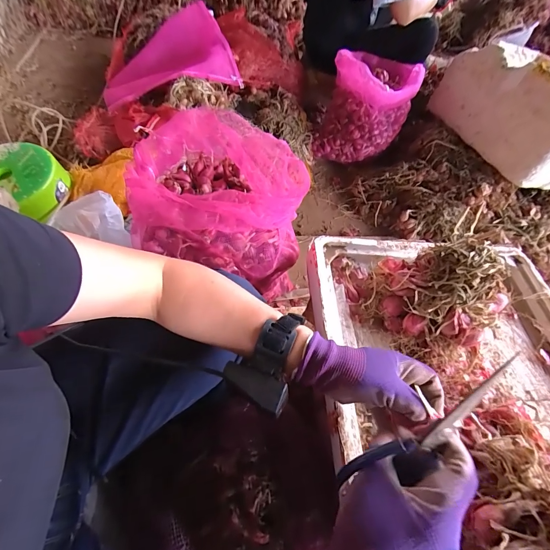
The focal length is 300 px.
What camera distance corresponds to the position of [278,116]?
1237 mm

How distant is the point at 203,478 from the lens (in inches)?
18.48

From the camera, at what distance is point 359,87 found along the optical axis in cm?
107.2

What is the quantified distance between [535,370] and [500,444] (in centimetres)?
19.9

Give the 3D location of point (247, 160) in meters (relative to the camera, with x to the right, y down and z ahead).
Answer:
(-0.054, -0.227, 0.581)

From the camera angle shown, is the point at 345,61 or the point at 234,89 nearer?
the point at 345,61

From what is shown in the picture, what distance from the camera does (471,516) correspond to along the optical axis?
323 mm

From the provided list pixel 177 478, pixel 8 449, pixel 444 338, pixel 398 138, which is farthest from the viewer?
pixel 398 138

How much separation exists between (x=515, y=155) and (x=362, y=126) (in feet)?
1.695

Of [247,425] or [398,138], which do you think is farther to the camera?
[398,138]

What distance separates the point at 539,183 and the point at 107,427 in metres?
1.366

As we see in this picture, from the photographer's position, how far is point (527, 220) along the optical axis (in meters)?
1.089

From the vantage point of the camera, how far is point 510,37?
1.329 m

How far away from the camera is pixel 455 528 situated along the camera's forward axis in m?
0.224

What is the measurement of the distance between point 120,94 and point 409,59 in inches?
44.21

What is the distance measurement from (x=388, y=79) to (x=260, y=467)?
1317 millimetres

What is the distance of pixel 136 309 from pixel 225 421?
0.295 meters

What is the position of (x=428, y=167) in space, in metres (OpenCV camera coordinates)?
(0.573, -0.406, 1.130)

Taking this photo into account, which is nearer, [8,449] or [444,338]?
[8,449]

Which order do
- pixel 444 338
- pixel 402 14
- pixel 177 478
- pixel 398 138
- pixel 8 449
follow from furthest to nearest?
pixel 398 138 > pixel 402 14 > pixel 177 478 > pixel 444 338 > pixel 8 449

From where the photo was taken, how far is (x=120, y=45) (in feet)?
4.099

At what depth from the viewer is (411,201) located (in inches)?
42.99

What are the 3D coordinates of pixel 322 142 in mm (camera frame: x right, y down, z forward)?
(196, -561, 1251)
